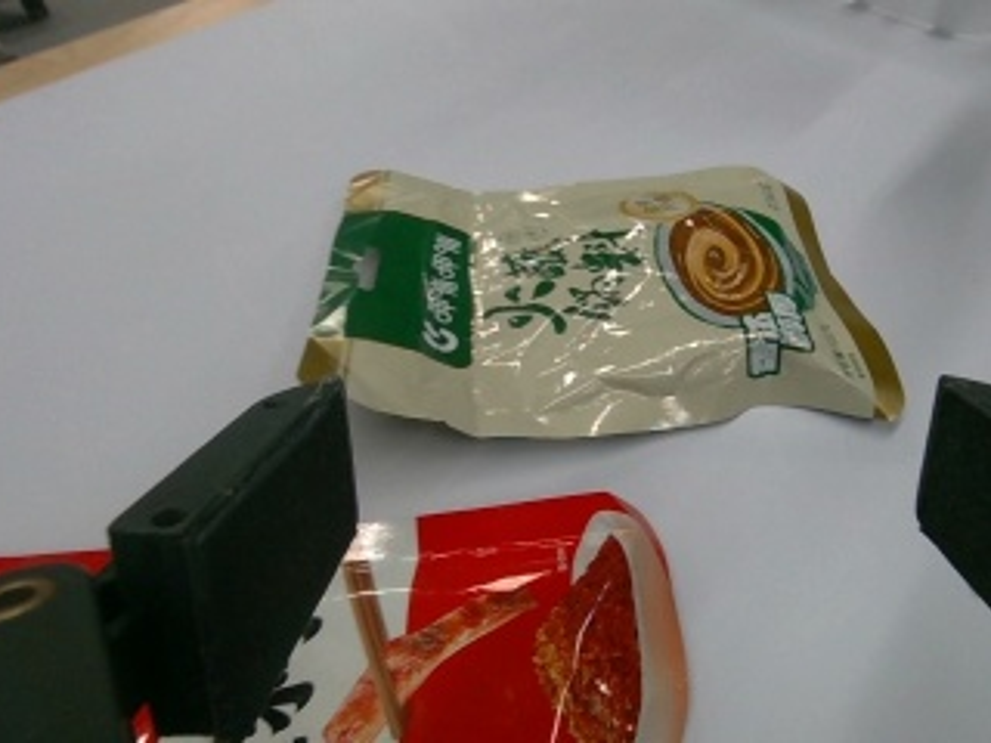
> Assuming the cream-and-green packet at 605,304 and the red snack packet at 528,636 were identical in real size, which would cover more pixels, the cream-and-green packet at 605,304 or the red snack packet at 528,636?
the red snack packet
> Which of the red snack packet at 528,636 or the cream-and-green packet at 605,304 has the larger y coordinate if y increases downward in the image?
the red snack packet
